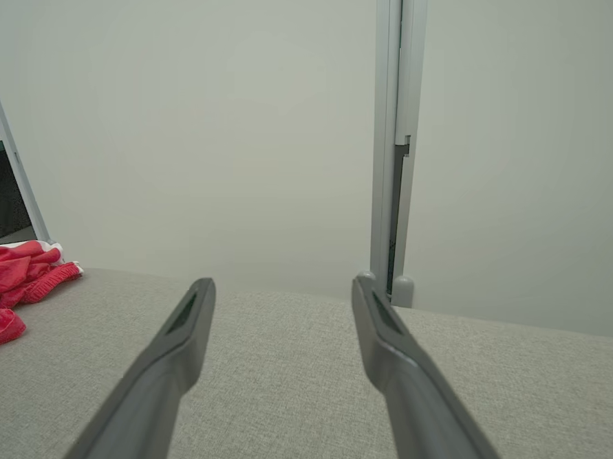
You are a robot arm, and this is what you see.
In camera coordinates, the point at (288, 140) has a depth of 26 inches.
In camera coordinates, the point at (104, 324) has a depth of 13 inches.
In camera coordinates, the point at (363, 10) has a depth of 22 inches.
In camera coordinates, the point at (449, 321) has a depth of 14 inches.
